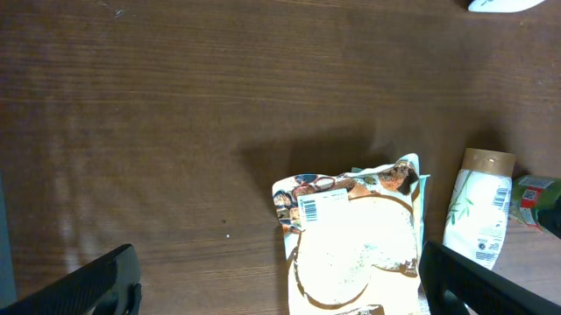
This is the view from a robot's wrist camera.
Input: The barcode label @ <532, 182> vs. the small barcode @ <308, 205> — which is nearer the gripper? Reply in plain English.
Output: If you compare the barcode label @ <532, 182> and the small barcode @ <308, 205>, the one nearest the gripper jaws is the small barcode.
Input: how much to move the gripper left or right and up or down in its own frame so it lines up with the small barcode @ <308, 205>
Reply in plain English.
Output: Aligning the claw with the small barcode @ <308, 205> in the tool frame takes 2.8 cm to the right and 9.0 cm down.
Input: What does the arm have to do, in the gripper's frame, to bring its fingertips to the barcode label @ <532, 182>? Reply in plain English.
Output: The fingertips will meet the barcode label @ <532, 182> after a gripper-frame move of 30.5 cm to the right, 10.2 cm down and 22.3 cm forward.
